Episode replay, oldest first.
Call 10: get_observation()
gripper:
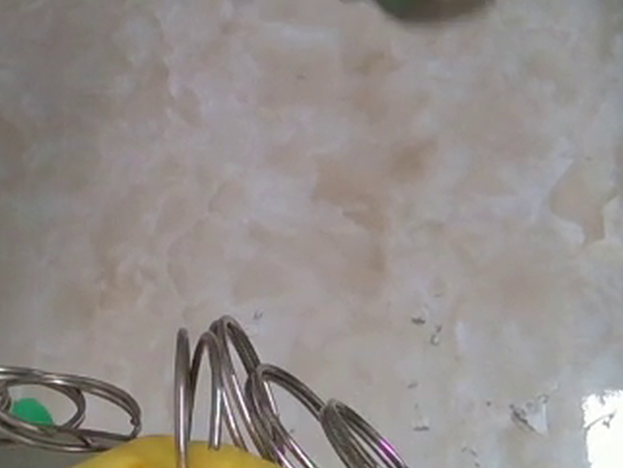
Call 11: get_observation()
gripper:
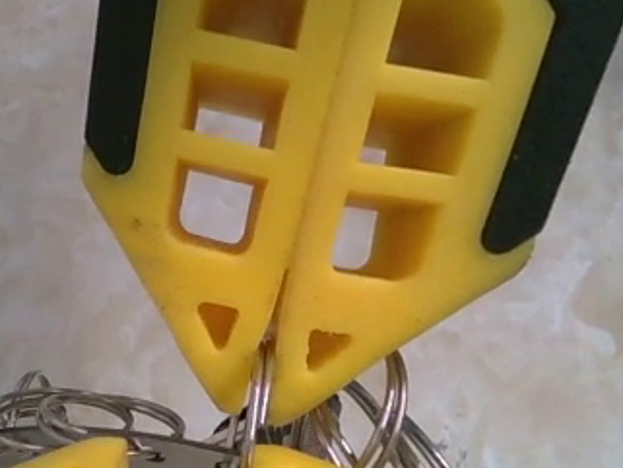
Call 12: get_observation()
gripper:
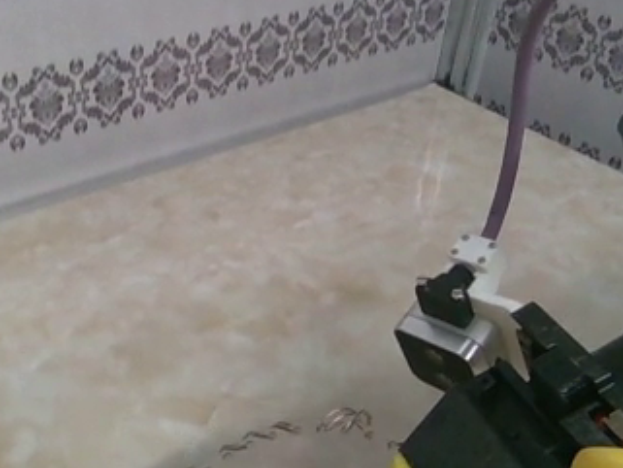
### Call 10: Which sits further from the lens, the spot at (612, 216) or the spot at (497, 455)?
the spot at (612, 216)

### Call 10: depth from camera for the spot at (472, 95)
~41.1 centimeters

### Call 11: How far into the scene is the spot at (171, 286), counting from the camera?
~9.1 centimeters

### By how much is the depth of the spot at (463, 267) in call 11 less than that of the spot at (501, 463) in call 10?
21.3 centimeters

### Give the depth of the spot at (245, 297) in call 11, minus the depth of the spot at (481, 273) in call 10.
-26.0 centimeters

